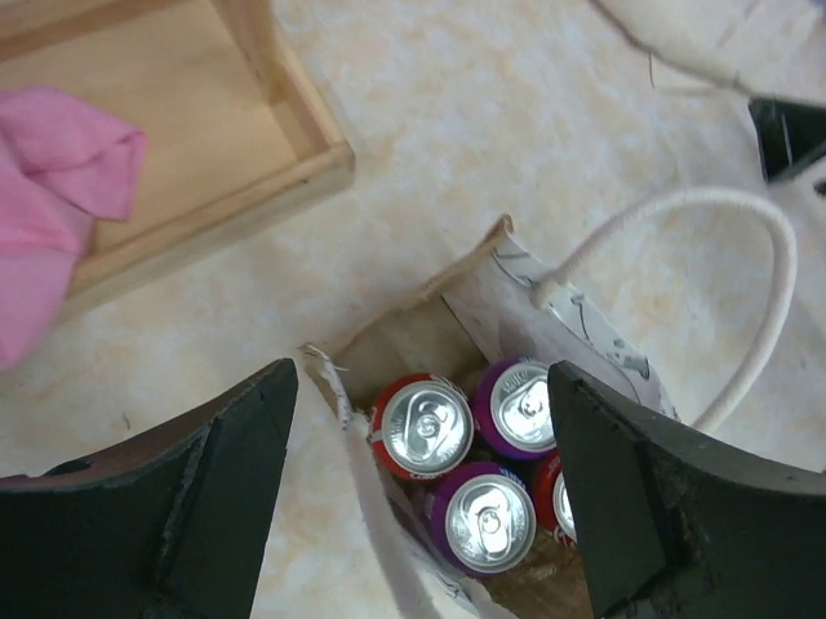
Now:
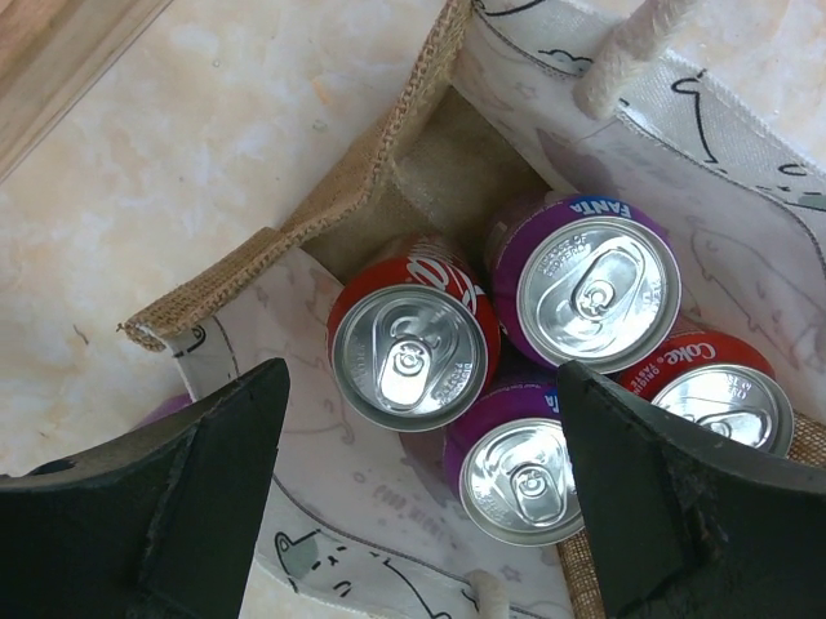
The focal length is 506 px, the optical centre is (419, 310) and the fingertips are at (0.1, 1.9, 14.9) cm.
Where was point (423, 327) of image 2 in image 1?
[437, 408]
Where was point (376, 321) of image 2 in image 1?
[411, 401]
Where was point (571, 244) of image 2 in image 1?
[519, 375]
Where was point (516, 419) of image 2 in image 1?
[484, 475]
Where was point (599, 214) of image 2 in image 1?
[533, 363]
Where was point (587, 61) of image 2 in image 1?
[537, 283]
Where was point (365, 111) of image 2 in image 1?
[384, 302]
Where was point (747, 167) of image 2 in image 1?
[601, 342]
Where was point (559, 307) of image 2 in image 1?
[512, 409]
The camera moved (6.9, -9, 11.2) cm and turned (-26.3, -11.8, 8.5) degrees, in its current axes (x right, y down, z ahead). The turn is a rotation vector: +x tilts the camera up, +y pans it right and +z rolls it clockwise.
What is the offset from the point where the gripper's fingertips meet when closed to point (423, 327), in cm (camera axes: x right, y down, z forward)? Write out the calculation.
In image 1: (437, 408)
Lens distortion: small
With the camera's turn undone = (437, 408) rotated by (26.3, 11.8, -8.5) degrees = (544, 158)
Parallax in y = 158 - 327 = -169 px
Pixels from centre = 158 - 310 = -152 px
Depth = (focal length × move down - pixels from centre × move ahead) / parallax = (506 × (-9) - (-152) × 11.2) / (-169) = (-4554 - (-1702.4)) / (-169) = -2851.6 / (-169) = 16.9 cm
Right of the camera = (x - centre x) × depth / focal length = (423 - 419) × 16.9 / 506 = 0.1 cm
Down from the camera = (y - centre y) × depth / focal length = (327 - 310) × 16.9 / 506 = 0.6 cm
Offset = (right, down, depth) - fingertips = (0.1, 0.6, 16.9) - (0.1, 1.9, 14.9) = (0.0, -1.3, 2.0) cm
Between the fingers? no
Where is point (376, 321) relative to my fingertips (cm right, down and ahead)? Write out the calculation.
In image 1: (411, 401)
Lens distortion: small
With the camera's turn undone = (411, 401) rotated by (26.3, 11.8, -8.5) degrees = (515, 155)
Parallax in y = 155 - 321 = -166 px
Pixels from centre = 155 - 310 = -155 px
Depth = (focal length × move down - pixels from centre × move ahead) / parallax = (506 × (-9) - (-155) × 11.2) / (-166) = (-4554 - (-1736)) / (-166) = -2818 / (-166) = 17.0 cm
Right of the camera = (x - centre x) × depth / focal length = (376 - 419) × 17.0 / 506 = -1.4 cm
Down from the camera = (y - centre y) × depth / focal length = (321 - 310) × 17.0 / 506 = 0.4 cm
Offset = (right, down, depth) - fingertips = (-1.4, 0.4, 17.0) - (0.1, 1.9, 14.9) = (-1.5, -1.5, 2.1) cm
Between the fingers? no
